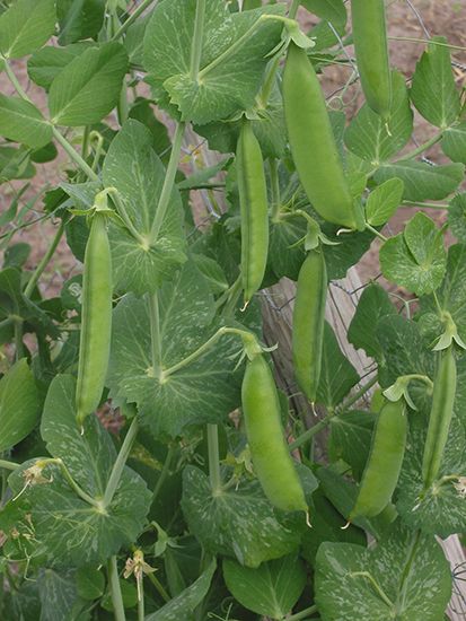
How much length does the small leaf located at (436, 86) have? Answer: My estimate is 41 mm.
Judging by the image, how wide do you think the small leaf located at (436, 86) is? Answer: Best guess: 20 mm.
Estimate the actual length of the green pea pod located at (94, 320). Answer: That's around 80 mm.
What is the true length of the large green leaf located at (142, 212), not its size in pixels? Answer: close to 72 mm
